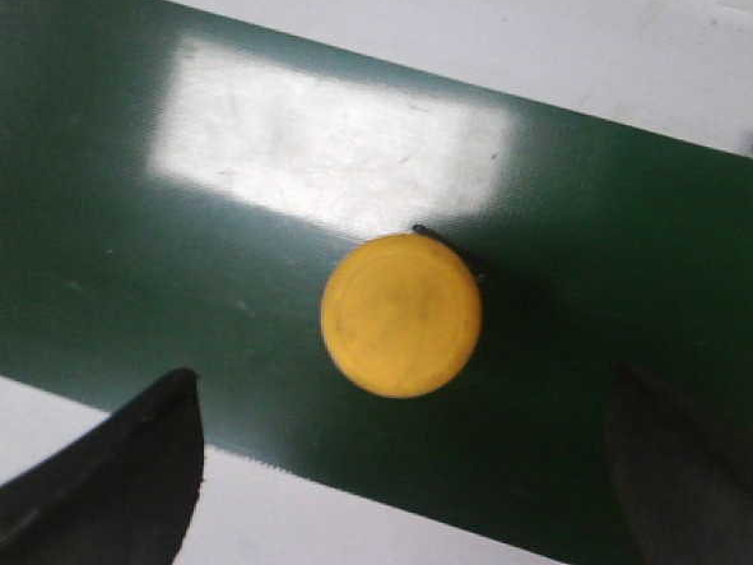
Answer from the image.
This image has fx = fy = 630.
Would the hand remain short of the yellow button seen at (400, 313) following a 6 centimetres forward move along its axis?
No
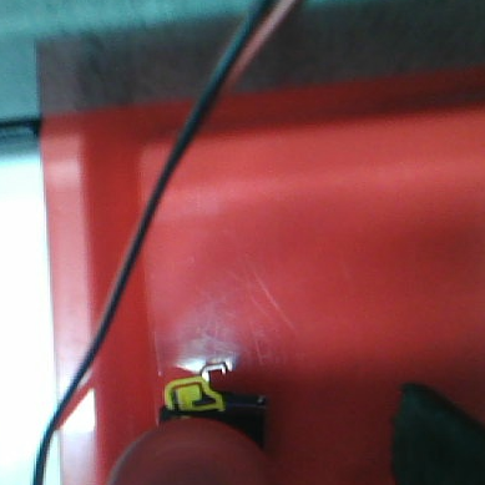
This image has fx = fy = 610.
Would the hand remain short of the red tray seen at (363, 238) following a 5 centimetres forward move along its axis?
Yes
